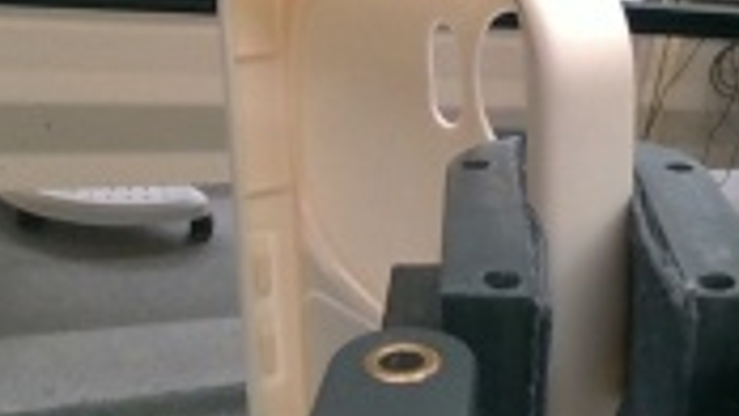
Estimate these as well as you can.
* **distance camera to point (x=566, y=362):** 10cm.
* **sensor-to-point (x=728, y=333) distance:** 8cm.
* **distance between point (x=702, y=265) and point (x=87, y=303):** 176cm.
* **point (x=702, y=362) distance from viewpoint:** 8cm.
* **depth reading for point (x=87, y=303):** 175cm.
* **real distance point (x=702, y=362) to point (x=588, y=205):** 2cm.
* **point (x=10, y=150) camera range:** 138cm.
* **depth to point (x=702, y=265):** 8cm.
